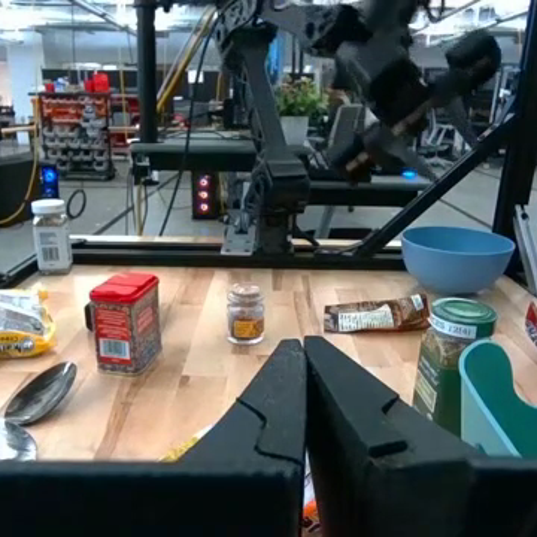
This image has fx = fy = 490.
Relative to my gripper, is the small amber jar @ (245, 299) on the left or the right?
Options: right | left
left

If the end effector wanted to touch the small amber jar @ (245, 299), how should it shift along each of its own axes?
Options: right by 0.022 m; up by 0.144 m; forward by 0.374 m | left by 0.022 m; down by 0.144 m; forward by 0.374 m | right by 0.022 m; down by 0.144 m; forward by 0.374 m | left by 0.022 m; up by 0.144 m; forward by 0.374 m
left by 0.022 m; down by 0.144 m; forward by 0.374 m

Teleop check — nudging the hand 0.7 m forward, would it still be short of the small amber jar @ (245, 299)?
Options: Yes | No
No

